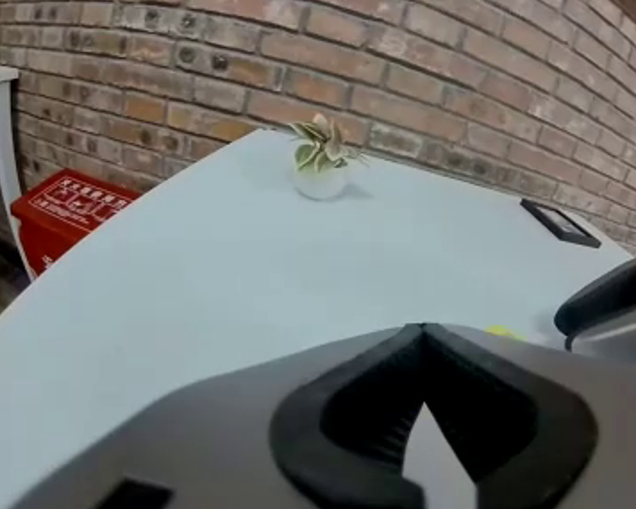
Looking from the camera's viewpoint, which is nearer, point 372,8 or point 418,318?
point 418,318

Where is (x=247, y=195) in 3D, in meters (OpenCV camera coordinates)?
(-0.074, -0.058, 0.285)

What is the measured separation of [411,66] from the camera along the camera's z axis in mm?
383

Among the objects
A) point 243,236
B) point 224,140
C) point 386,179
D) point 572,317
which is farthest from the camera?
point 224,140

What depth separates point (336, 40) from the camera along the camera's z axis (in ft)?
1.25

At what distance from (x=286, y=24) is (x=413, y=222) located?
41.3 centimetres

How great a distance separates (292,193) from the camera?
307 millimetres

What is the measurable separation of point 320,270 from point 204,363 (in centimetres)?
10.4

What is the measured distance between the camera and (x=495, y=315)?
0.636ft

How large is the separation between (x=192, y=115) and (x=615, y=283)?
2.236ft

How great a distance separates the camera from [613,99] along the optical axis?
29.7cm

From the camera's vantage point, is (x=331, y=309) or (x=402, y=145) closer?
(x=331, y=309)

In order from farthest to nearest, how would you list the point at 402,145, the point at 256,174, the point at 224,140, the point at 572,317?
the point at 224,140
the point at 402,145
the point at 256,174
the point at 572,317

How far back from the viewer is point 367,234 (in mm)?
267

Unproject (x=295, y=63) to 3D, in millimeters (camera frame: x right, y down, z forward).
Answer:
(-62, -332, 420)

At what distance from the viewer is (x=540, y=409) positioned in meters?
0.05

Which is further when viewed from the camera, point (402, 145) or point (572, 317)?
point (402, 145)

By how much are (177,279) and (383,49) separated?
460 mm

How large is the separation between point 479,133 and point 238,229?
476mm

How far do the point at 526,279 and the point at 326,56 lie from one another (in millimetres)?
473

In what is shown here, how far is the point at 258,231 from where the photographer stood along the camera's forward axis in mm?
242

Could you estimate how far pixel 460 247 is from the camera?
0.27m

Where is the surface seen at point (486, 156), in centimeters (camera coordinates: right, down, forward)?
(34.1, -19.6, 45.2)
